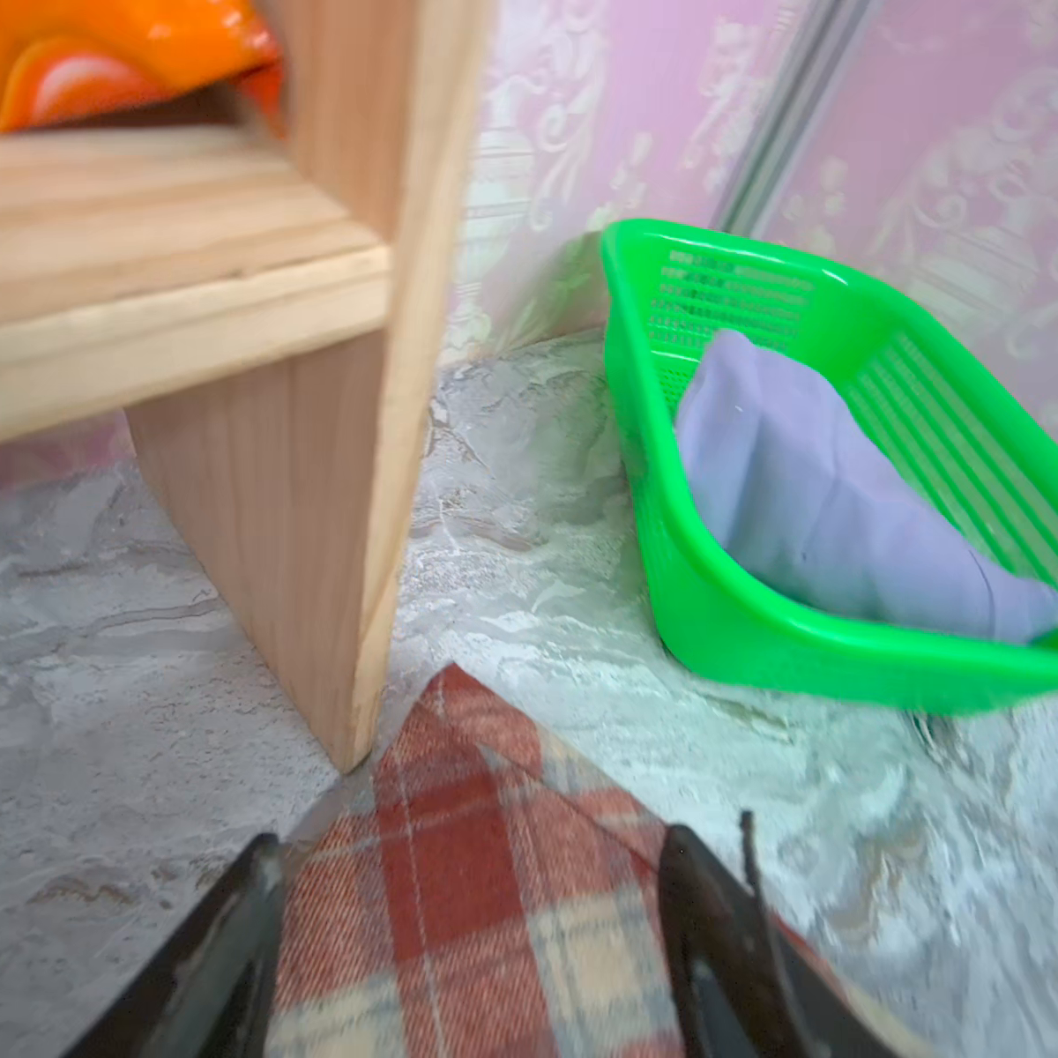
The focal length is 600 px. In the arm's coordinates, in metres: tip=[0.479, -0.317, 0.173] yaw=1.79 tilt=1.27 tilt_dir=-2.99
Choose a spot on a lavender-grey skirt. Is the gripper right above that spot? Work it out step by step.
Lavender-grey skirt: at (826, 495)
Spot straight below the gripper: (384, 1022)
Offset right in the image ≈ 0.198 m
Offset up in the image ≈ 0.195 m
Image right, in the arm's axes = (cos(yaw), sin(yaw)) = (cos(1.79), sin(1.79)) = (-0.217, 0.976)
Image up, in the arm's axes = (-sin(yaw), cos(yaw)) = (-0.976, -0.217)
Move = offset right × image right + offset up × image up = 0.198 × (-0.217, 0.976) + 0.195 × (-0.976, -0.217) = (-0.233, 0.151) m
Goal = tip + move = (0.479, -0.317) + (-0.233, 0.151) = (0.246, -0.166) m
Length of the move = √((-0.233)² + 0.151²) = 0.278 m
Lined up (within 0.02 m)? 0.278 ≥ 0.02, so no
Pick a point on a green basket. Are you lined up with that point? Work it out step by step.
Green basket: at (644, 439)
Spot straight below the gripper: (384, 1022)
Offset right in the image ≈ 0.096 m
Offset up in the image ≈ 0.202 m
Image right, in the arm's axes = (cos(yaw), sin(yaw)) = (cos(1.79), sin(1.79)) = (-0.217, 0.976)
Image up, in the arm's axes = (-sin(yaw), cos(yaw)) = (-0.976, -0.217)
Move = offset right × image right + offset up × image up = 0.096 × (-0.217, 0.976) + 0.202 × (-0.976, -0.217) = (-0.218, 0.050) m
Goal = tip + move = (0.479, -0.317) + (-0.218, 0.050) = (0.261, -0.267) m
Length of the move = √((-0.218)² + 0.050²) = 0.224 m
Lined up (within 0.02 m)? 0.224 ≥ 0.02, so no
